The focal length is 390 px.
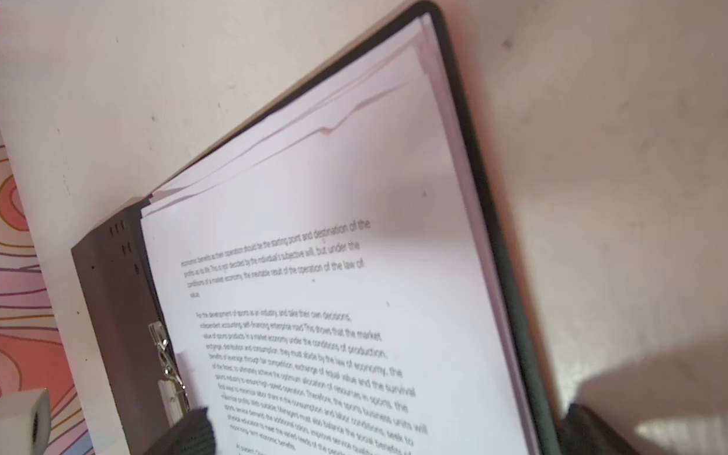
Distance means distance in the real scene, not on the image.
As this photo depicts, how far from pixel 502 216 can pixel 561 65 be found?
3.5 cm

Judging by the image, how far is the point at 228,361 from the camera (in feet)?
0.71

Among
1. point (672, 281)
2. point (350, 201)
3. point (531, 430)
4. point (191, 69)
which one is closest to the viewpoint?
point (672, 281)

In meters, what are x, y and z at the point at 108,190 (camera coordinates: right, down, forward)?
(-0.195, -0.028, 0.311)

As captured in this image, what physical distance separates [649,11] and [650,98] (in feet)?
0.05

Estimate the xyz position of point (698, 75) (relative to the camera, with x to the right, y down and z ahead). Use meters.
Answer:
(0.058, -0.025, 0.064)

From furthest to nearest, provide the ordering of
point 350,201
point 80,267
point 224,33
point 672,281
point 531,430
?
point 80,267, point 224,33, point 350,201, point 531,430, point 672,281

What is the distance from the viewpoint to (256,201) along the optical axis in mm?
165

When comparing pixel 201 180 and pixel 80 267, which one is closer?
pixel 201 180

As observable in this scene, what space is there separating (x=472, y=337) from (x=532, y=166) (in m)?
0.05

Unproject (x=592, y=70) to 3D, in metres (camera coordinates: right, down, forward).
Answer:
(0.046, -0.030, 0.075)

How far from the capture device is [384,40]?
0.11 metres

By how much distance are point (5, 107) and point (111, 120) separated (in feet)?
1.38

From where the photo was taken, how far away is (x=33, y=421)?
230mm

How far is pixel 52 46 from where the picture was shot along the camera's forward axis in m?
0.34

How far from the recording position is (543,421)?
99mm

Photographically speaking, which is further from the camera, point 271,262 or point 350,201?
point 271,262

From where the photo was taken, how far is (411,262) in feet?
0.38

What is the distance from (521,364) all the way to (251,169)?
12.0 centimetres

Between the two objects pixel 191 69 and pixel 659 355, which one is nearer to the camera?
pixel 659 355

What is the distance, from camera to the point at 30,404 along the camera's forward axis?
0.759 ft

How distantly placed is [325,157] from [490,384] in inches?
3.21

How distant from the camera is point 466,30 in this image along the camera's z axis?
0.295 feet
